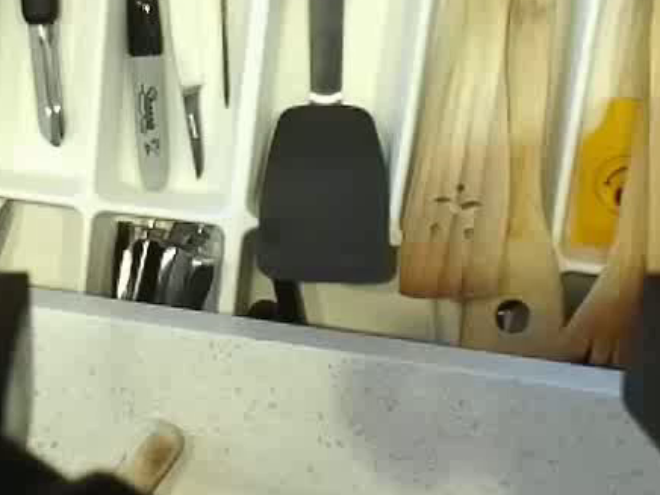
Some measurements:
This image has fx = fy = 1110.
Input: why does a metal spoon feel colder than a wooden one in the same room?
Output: metal conducts heat away from your hand faster than wood does.
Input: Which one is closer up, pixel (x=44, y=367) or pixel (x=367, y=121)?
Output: pixel (x=44, y=367)
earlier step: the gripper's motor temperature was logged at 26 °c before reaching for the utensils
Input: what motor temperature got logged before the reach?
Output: it was logged at 26 °c.
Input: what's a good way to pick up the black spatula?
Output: grip it by the narrow handle and lift it straight up so the wide head clears the dividers.
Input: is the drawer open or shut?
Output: it's open, with the utensils inside showing.
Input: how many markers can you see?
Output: just one
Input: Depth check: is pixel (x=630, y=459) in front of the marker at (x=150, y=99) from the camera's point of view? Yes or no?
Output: Yes
